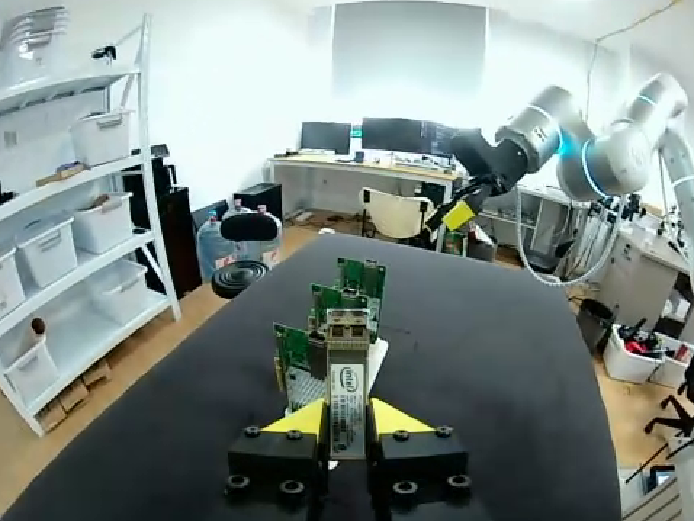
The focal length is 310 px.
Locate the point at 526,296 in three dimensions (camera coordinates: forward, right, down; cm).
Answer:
(60.5, 40.7, 7.5)

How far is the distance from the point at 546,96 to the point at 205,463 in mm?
731

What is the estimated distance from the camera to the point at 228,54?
6.720 feet

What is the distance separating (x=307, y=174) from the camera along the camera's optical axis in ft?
11.323

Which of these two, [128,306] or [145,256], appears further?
[145,256]

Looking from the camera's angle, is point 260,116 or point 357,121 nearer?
point 260,116

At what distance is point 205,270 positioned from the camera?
2056 millimetres

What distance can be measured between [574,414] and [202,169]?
2609 millimetres

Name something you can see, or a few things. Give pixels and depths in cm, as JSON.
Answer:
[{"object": "optical module", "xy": [347, 380], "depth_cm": 11.1}]

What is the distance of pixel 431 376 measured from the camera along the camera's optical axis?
39.9 centimetres

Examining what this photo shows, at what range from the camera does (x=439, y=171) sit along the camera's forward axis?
2503 millimetres

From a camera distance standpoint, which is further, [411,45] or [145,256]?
[411,45]

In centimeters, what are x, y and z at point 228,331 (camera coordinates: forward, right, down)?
(46.9, -19.6, 11.5)

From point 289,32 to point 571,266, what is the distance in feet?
11.836

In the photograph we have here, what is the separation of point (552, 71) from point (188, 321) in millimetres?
3704

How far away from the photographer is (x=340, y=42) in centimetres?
277.8

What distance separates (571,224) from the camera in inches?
81.42

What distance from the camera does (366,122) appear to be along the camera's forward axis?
115.22 inches
